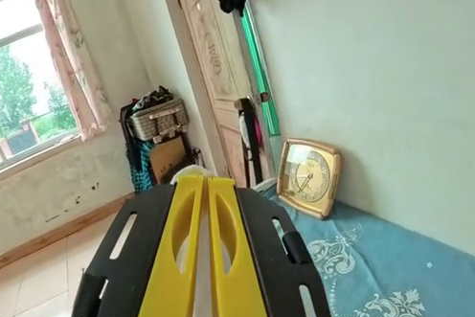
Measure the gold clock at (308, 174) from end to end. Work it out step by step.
Actual span ≈ 37.2 cm
Endpoints: (301, 210), (315, 142)
Span in the image = sqrt((315 - 301)^2 + (210 - 142)^2) = 69 px
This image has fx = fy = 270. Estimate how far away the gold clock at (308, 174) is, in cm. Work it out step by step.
Depth = focal length * actual span / span in the image = 270 * 37.2 / 69 = 145.6 cm
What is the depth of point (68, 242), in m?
3.224
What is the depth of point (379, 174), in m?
1.058
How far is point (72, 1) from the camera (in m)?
2.574
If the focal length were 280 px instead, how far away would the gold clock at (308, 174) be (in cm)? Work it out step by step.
Depth = focal length * actual span / span in the image = 280 * 37.2 / 69 = 151.0 cm
